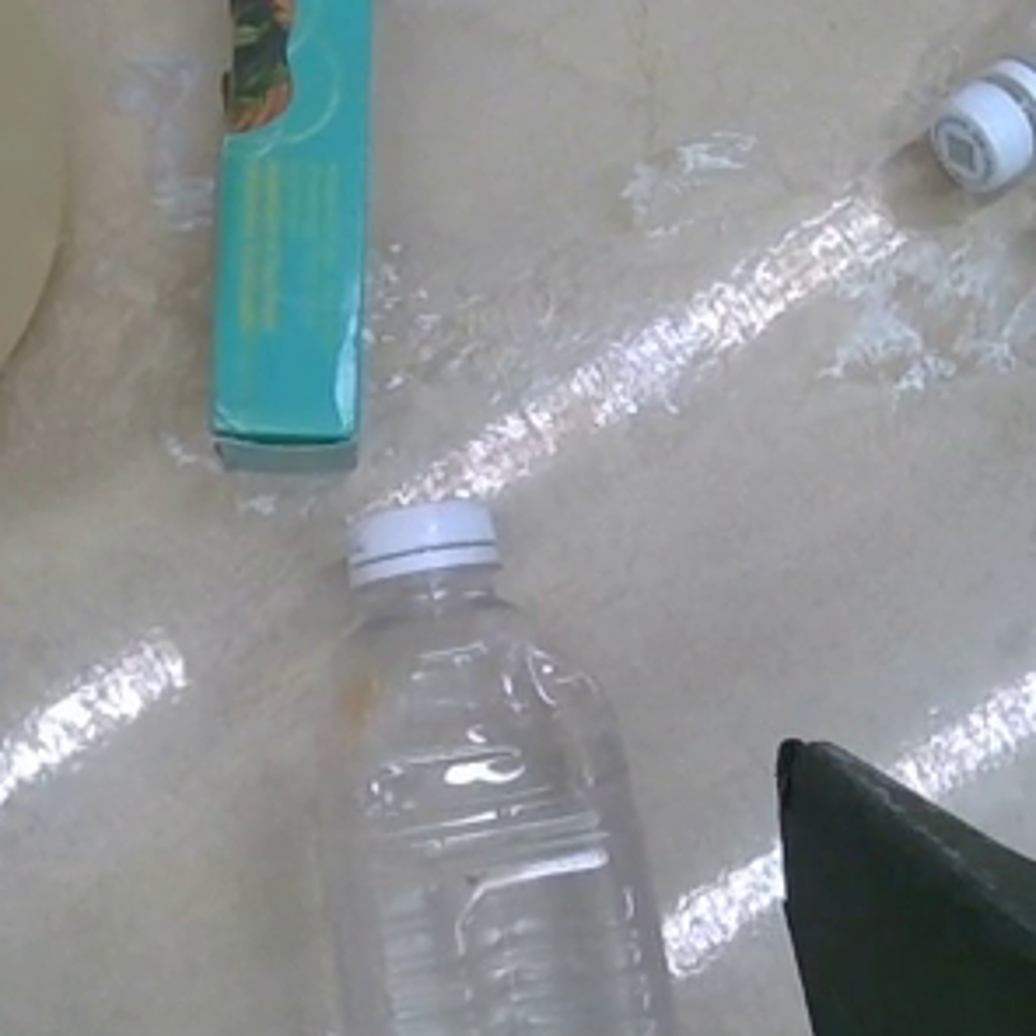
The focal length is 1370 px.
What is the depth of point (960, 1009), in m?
0.097
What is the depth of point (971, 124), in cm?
39.7
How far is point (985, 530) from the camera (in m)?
0.418
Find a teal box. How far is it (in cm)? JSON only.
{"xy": [299, 89], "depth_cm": 36.9}
